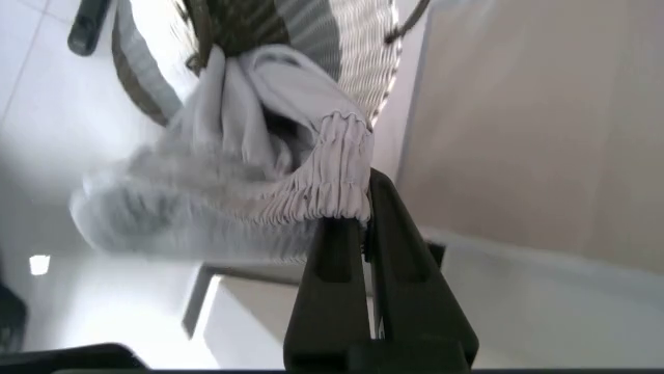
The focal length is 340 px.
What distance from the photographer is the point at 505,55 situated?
37.74 inches

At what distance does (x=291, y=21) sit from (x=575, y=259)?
816mm

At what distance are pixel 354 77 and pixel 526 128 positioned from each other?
59.1cm

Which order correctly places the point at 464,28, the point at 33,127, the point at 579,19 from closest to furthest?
the point at 33,127
the point at 579,19
the point at 464,28

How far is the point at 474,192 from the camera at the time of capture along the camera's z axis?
0.936 metres

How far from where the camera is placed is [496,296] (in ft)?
2.938

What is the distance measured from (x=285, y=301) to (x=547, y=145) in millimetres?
744

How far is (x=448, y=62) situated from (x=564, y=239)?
639 millimetres

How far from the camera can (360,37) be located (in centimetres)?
52.0

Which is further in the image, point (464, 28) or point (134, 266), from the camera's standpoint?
point (464, 28)

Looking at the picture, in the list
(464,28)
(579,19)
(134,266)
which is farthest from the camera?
(464,28)

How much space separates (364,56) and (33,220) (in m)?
0.669

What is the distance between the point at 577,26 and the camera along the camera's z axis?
84.4 centimetres

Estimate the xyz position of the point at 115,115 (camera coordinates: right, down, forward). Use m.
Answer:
(-0.432, -0.144, 0.668)

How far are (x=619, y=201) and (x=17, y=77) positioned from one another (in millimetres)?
1213

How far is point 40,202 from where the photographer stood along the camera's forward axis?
61.4 centimetres

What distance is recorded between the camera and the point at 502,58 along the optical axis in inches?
37.93

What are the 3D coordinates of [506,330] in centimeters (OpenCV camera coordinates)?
(46.9, 37.8, 85.8)

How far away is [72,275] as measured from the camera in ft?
2.138

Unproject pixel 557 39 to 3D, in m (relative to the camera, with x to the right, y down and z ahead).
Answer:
(0.612, -0.391, 0.869)

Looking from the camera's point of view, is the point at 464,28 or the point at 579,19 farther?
the point at 464,28

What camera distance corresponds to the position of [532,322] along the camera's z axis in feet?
2.678

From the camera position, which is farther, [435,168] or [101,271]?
[435,168]
